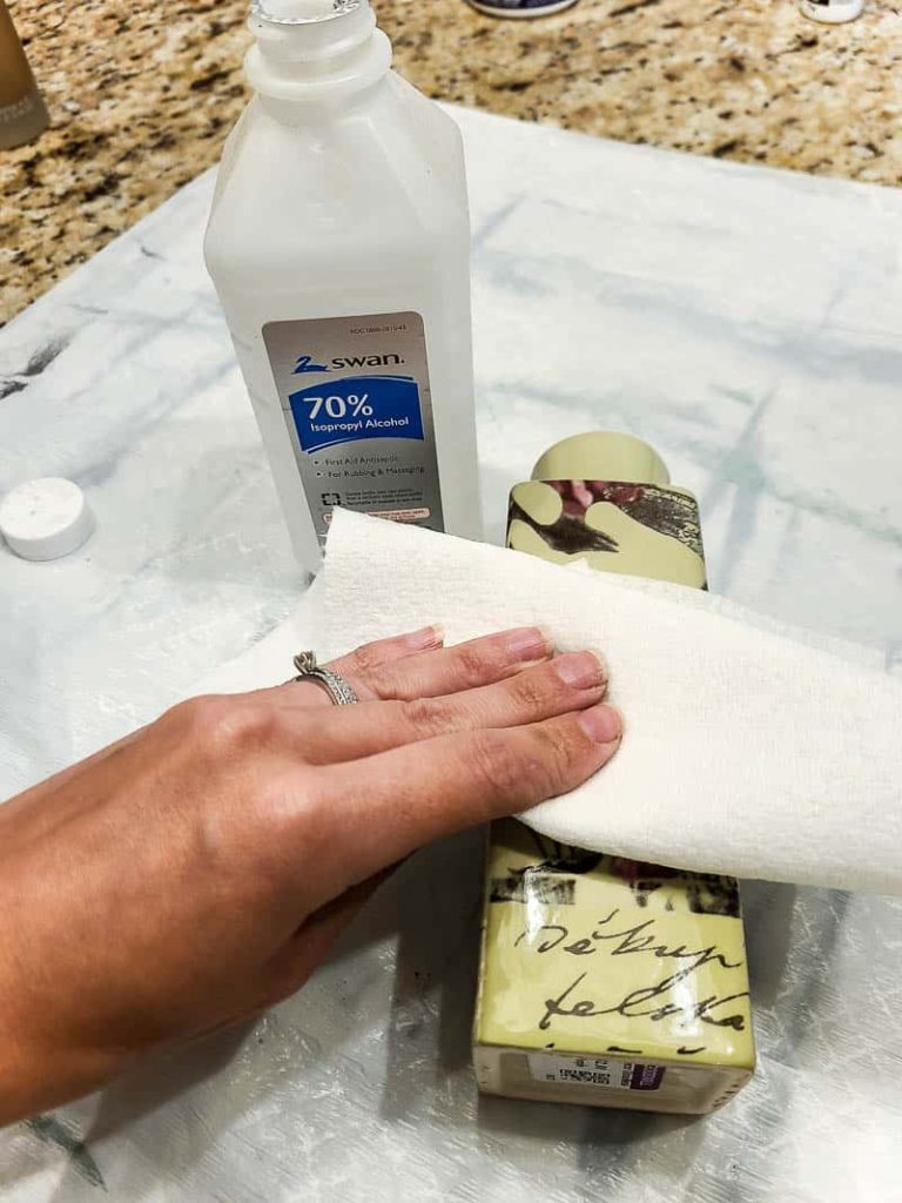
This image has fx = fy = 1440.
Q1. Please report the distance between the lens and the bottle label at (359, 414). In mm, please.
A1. About 430 millimeters

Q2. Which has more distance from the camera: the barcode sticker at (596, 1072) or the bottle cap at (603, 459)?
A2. The bottle cap

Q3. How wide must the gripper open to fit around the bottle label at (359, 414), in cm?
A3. About 4.3 centimeters

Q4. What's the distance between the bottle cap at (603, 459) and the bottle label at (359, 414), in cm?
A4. About 7.9 centimeters

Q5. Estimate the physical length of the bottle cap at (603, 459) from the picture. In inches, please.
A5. About 1.6 inches

